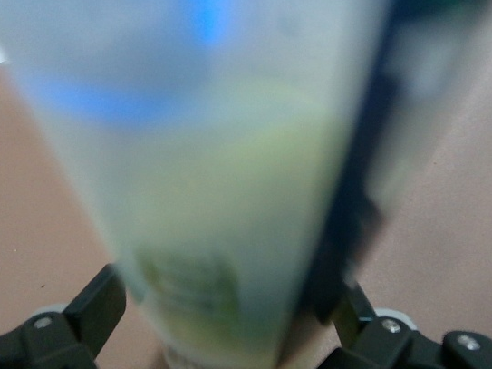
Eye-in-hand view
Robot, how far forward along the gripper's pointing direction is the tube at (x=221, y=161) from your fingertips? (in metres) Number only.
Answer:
0.101
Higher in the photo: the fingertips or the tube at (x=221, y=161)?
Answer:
the tube at (x=221, y=161)
